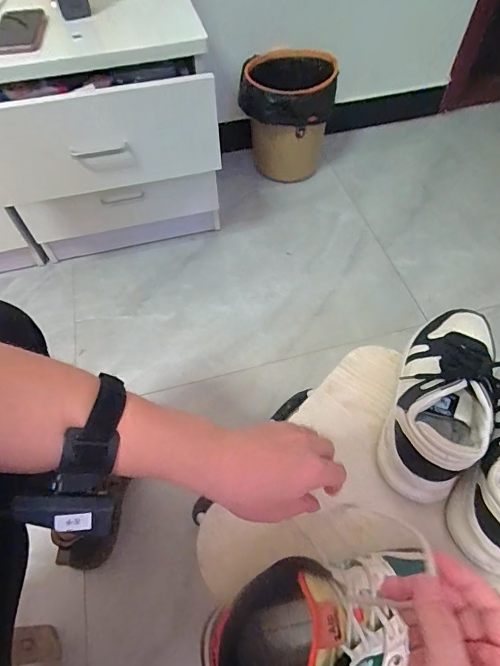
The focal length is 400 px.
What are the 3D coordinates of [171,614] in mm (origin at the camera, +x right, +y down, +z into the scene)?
(-128, 465, 658)

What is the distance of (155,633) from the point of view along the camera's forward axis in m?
0.647

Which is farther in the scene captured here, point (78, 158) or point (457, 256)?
point (457, 256)

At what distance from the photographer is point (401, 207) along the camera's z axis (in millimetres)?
1178

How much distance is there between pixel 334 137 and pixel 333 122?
0.147 feet

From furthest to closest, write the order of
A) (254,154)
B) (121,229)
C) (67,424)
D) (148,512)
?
(254,154) → (121,229) → (148,512) → (67,424)

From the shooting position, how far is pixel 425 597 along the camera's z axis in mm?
256

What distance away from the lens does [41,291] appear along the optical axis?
1019 millimetres

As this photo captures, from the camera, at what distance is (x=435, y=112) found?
1392mm

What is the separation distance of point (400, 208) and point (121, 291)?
2.724 ft

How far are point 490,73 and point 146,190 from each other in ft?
4.081

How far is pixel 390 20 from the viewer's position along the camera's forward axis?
112.0cm

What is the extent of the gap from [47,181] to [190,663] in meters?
0.894

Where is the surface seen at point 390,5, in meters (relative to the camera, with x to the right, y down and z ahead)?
(0.380, -0.889, 1.083)

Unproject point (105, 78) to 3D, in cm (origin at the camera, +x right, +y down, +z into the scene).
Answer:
(-25.6, -45.2, 71.0)

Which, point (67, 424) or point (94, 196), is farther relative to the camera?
point (94, 196)

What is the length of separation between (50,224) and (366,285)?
788mm

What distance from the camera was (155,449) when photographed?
11.64 inches

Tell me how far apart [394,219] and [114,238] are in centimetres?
77.9

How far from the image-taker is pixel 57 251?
1066mm

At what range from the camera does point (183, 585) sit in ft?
2.223

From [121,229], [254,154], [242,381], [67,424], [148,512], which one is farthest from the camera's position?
[254,154]

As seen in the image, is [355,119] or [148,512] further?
[355,119]
